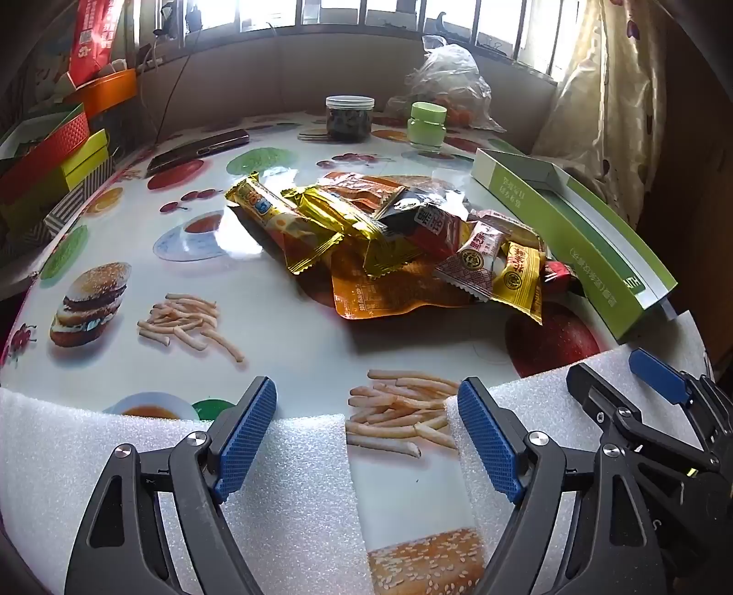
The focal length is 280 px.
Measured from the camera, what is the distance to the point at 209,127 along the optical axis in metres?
0.432

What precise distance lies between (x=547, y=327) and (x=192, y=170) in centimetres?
39.9

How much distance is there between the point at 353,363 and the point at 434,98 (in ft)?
1.807

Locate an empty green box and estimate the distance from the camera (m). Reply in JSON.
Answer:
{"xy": [573, 229], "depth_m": 0.174}

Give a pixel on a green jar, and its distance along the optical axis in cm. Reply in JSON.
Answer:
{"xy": [427, 126], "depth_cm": 31.7}

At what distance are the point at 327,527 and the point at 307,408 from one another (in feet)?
0.175

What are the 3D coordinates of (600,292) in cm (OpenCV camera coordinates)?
(18.1, -1.2, 16.0)

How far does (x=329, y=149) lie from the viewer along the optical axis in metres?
0.311

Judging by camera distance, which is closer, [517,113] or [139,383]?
[139,383]

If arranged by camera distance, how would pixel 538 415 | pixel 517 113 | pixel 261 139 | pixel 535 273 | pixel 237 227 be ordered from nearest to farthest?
pixel 538 415
pixel 535 273
pixel 237 227
pixel 261 139
pixel 517 113

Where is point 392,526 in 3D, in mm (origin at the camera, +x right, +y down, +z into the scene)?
(11, 86, 86)

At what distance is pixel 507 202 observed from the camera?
0.803 ft

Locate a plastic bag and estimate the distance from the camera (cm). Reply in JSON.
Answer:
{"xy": [449, 78], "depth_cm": 38.7}

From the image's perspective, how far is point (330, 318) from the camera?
0.148m

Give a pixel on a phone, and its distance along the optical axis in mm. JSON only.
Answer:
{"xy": [197, 149], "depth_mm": 306}

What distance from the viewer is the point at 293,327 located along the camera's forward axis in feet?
0.469

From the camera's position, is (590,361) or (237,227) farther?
(237,227)

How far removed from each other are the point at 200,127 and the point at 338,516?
26.84 inches

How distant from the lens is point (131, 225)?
0.200 meters

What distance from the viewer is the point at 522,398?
11.8cm

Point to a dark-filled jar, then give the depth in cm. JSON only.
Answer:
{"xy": [349, 118], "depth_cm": 32.9}

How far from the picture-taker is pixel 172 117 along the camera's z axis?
0.413 m
